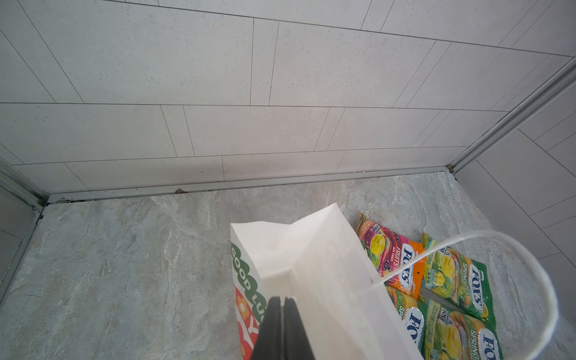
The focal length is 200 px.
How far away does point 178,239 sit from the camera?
1.372 ft

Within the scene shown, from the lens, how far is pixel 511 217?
22.58 inches

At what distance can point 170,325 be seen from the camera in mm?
340

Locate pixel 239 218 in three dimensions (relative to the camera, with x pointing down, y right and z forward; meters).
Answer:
(0.061, -0.092, 0.464)

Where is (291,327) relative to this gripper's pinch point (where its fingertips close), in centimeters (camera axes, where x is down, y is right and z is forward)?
(-0.6, 0.5, -2.3)

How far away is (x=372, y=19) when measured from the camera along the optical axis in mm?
313

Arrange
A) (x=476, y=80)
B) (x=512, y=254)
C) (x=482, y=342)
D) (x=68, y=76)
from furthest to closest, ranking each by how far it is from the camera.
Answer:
(x=512, y=254) > (x=476, y=80) > (x=482, y=342) > (x=68, y=76)

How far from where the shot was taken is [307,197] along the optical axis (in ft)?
1.726

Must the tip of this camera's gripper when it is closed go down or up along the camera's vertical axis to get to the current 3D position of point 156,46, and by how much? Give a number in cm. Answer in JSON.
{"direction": "up", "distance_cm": 24.3}

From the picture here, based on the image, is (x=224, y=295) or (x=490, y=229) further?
(x=490, y=229)

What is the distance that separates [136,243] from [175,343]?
0.631 feet

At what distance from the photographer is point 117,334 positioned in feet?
1.062

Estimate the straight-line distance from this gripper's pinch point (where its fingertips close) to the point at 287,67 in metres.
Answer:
0.354

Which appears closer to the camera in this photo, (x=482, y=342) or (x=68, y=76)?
(x=68, y=76)

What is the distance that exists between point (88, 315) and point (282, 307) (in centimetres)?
42.8

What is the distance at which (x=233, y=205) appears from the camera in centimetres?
47.9

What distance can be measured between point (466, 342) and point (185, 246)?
0.591m

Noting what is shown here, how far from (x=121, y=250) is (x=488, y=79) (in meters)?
0.850

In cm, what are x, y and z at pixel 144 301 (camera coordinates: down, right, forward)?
(18.2, -23.7, 35.2)

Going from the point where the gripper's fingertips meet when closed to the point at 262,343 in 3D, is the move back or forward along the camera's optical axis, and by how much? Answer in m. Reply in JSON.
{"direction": "back", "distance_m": 0.029}

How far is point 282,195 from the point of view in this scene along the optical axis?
20.34 inches

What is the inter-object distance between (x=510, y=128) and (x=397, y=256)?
0.496 meters

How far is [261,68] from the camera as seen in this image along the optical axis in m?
0.338

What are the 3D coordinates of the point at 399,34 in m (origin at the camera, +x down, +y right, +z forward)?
(-0.247, 0.202, 0.338)

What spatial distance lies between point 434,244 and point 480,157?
37.5 centimetres

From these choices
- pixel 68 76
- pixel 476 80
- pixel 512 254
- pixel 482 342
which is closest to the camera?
pixel 68 76

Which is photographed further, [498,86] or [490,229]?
[490,229]
